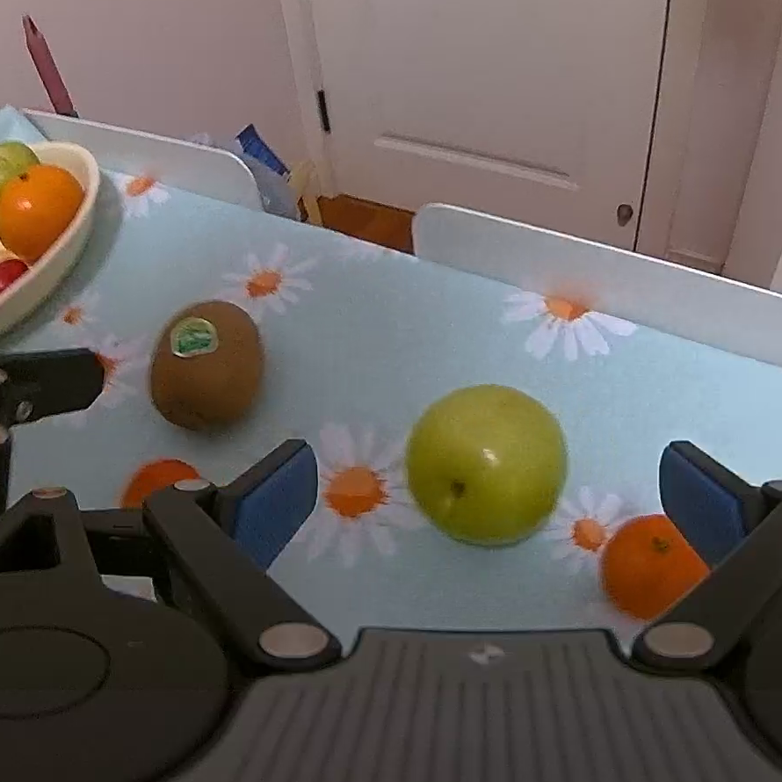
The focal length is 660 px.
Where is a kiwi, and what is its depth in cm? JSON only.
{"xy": [208, 359], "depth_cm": 24.6}
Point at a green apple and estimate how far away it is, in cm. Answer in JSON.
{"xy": [486, 454], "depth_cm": 20.2}
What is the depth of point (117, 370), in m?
0.29
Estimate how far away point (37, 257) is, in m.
0.33
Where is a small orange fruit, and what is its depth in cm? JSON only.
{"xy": [37, 205], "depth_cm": 31.5}
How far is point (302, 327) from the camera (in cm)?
30.5
